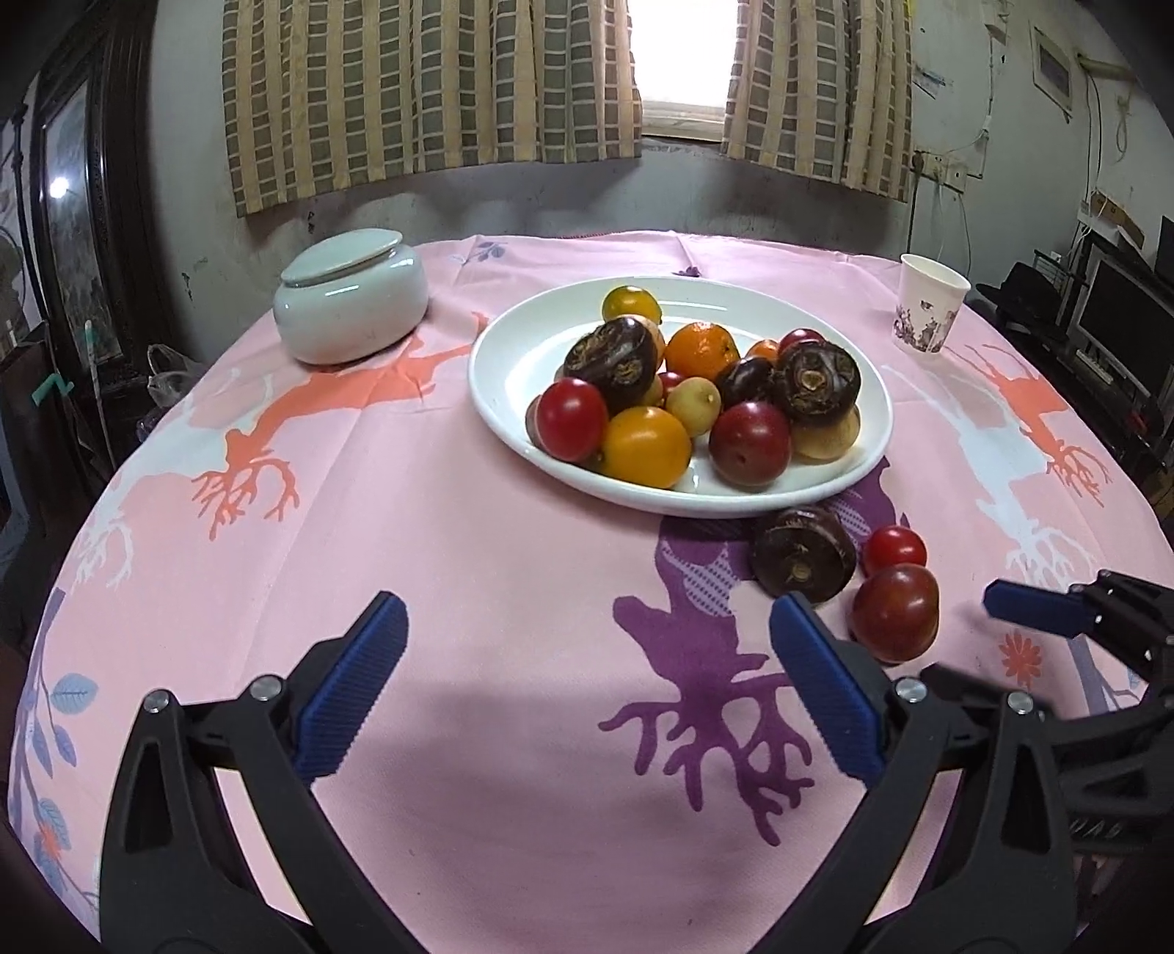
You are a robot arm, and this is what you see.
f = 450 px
The paper cup vs the small red tomato at <572, 409>: smaller in real life is the small red tomato.
With the small red tomato at <572, 409> as the reference, the paper cup lies to the right in the picture.
the depth move for the small red tomato at <572, 409> to reach the paper cup, relative to the camera, is farther
